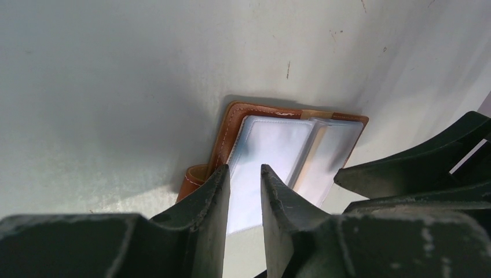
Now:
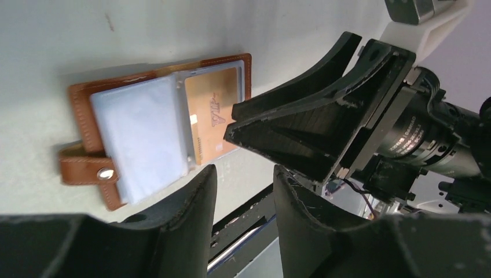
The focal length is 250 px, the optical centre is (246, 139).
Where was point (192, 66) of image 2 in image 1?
[326, 116]
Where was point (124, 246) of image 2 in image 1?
on the gripper
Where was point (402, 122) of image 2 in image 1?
out of view
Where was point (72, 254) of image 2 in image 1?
on the gripper
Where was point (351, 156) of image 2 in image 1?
moved
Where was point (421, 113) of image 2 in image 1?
out of view
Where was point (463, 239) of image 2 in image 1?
on the gripper
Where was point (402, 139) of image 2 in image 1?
out of view
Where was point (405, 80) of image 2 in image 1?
out of view
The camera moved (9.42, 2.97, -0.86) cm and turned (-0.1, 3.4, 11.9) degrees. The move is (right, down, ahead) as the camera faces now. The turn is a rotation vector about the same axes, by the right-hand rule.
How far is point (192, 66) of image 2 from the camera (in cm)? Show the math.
In image 1: (326, 116)
Lens distortion: small
Without the rotation = (326, 116) rotated by (0.1, -3.4, -11.9) degrees = (304, 102)
Shift in x = 304 − 192 = 112 px
Pixels from centre = 304 − 246 = 58 px
Depth = (focal length × move right − pixels from centre × move ahead) ÷ shift = (250 × 9.42 − 58 × (-0.86)) ÷ 112 = (2355 − (-49.88)) ÷ 112 = 2404.88 ÷ 112 = 21.5 cm
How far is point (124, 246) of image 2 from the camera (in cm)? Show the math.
In image 1: it moves with the camera, so can't triangulate
Depth by eye ≈ 4.3 cm
